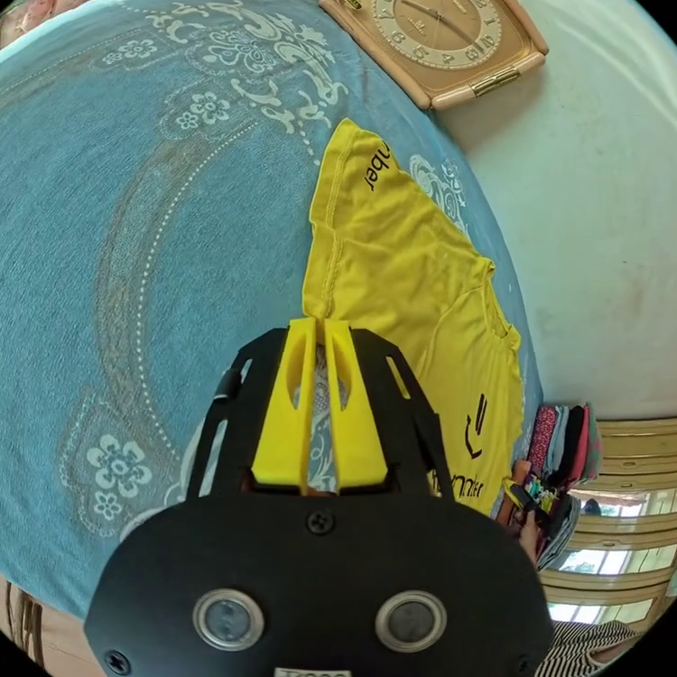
nearest pick (the point at <340, 205>, the point at <231, 137>): the point at <231, 137>
the point at <239, 329> z-depth: 0.221 meters
the point at <223, 144> depth value: 0.204 meters
camera range to the point at <190, 354>: 0.190 meters
